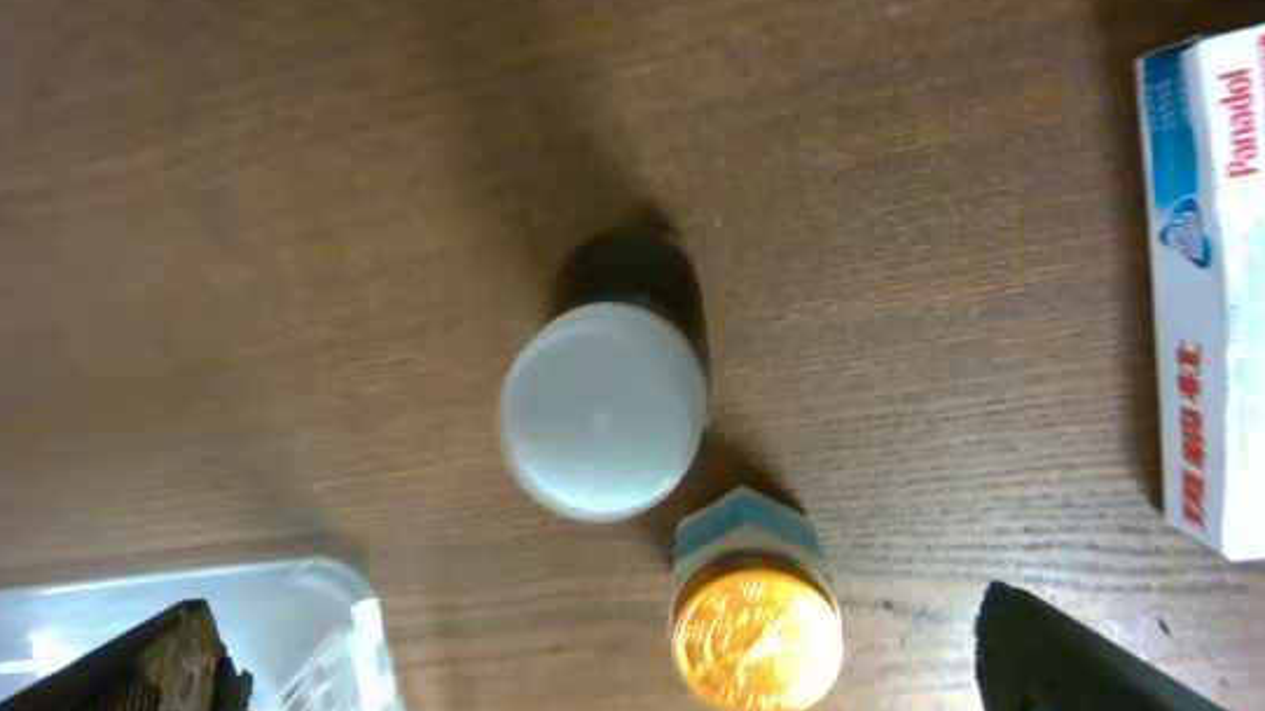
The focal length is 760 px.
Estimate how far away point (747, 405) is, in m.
0.219
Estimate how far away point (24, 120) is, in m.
0.241
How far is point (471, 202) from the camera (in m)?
0.222
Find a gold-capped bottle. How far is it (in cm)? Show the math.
Position in the image: (756, 625)
Endpoints: (674, 604), (838, 604)
Apparent size = 838 - 674 = 164 px
Actual size ~ 3.8 cm
Depth = focal length * actual size / apparent size = 760 * 3.8 / 164 = 17.6 cm
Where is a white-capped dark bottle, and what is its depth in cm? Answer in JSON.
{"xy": [606, 405], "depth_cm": 11.1}
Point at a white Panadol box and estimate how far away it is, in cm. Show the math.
Position in the image: (1238, 274)
Endpoints: (1229, 33), (1229, 555)
Apparent size = 555 - 33 = 522 px
Actual size ~ 12.0 cm
Depth = focal length * actual size / apparent size = 760 * 12.0 / 522 = 17.5 cm
